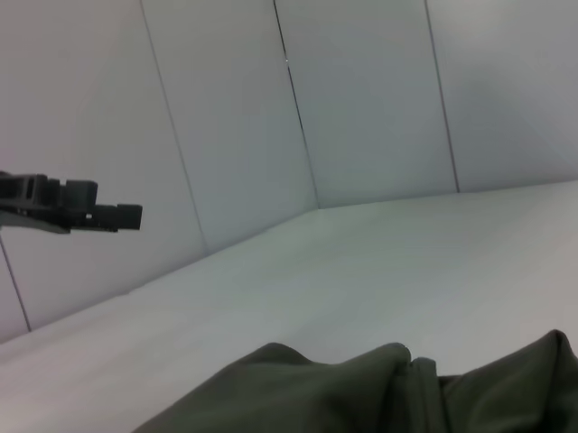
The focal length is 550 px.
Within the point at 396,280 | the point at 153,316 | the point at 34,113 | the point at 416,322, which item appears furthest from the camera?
the point at 34,113

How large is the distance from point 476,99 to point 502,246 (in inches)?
18.16

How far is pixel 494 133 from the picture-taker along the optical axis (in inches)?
42.57

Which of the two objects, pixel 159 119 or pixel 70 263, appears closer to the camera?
pixel 70 263

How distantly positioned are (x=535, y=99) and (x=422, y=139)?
24.0 cm

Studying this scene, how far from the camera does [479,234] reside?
80.6 cm

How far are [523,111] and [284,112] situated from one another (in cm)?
55.6

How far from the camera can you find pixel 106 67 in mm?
1011

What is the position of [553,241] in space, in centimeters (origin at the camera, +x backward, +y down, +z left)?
(-69.2, 2.8, -32.5)

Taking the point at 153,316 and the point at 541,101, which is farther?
the point at 541,101

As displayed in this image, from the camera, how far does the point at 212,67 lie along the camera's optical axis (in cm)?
119.6

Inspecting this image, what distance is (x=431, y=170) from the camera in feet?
3.90

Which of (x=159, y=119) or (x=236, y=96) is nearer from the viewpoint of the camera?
(x=159, y=119)

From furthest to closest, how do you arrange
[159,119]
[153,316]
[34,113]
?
[159,119] → [34,113] → [153,316]

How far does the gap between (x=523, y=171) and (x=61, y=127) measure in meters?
0.85

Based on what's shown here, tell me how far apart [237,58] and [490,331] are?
3.115ft

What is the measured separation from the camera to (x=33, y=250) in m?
0.89

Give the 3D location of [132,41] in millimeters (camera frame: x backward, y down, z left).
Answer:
(-1056, -340, 309)

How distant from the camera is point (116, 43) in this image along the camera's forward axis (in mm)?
1029

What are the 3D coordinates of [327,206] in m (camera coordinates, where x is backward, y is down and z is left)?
(-1.407, -0.033, -0.086)

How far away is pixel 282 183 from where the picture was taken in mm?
1340

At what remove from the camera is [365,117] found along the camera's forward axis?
1259 mm

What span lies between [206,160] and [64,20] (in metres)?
0.37
